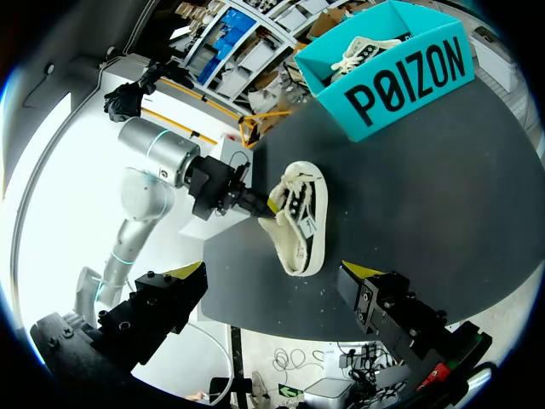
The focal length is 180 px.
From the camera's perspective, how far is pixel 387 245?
25.2 centimetres

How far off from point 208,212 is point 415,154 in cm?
38.3

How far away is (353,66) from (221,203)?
0.453 m

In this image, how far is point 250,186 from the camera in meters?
0.636

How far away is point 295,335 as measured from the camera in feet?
1.025

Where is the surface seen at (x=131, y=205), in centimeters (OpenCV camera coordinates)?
(-28.2, 0.7, 27.6)

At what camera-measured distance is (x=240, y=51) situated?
1.633m

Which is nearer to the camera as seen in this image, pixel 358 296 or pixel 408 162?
pixel 358 296

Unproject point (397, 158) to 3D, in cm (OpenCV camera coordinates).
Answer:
(23.4, -8.2, 27.6)

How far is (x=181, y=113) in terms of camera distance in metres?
1.853

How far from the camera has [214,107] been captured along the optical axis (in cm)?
205.2

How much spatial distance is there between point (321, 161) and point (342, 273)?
1.198 feet

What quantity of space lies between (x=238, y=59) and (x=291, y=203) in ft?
7.304

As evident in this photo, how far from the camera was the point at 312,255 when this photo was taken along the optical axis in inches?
12.73

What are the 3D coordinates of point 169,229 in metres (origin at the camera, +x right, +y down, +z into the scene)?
(-0.935, 0.246, 1.421)

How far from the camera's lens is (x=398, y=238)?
23.9 cm

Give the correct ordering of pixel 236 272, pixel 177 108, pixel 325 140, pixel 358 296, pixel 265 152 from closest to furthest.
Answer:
pixel 358 296 < pixel 325 140 < pixel 236 272 < pixel 265 152 < pixel 177 108

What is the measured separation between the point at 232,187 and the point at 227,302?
432mm

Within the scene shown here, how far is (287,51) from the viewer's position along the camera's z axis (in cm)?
172.2

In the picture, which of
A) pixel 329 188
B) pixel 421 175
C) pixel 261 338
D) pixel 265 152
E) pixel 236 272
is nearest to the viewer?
pixel 421 175

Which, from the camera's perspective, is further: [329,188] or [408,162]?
[329,188]

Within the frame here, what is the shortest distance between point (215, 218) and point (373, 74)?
1.933ft
